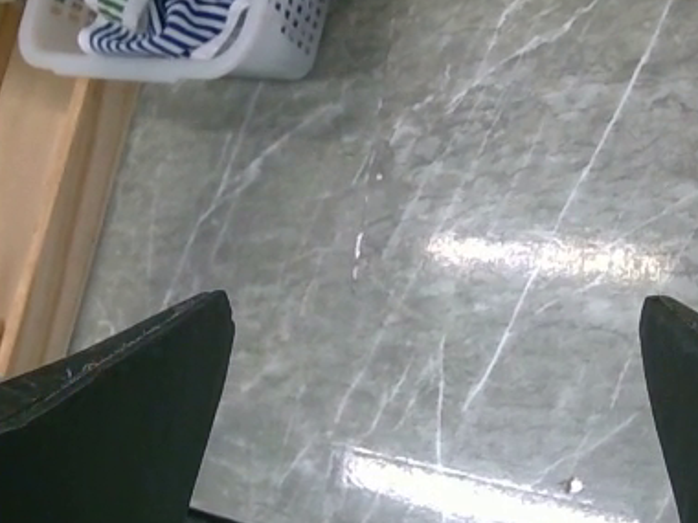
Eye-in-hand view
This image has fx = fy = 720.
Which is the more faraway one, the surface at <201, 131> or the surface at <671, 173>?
Of the two, the surface at <201, 131> and the surface at <671, 173>, the farther is the surface at <201, 131>.
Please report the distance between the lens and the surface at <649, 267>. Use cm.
The distance from the camera to the surface at <649, 267> is 39.6 cm.
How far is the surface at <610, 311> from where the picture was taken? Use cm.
The range from the camera to the surface at <610, 311> is 40.6 cm.
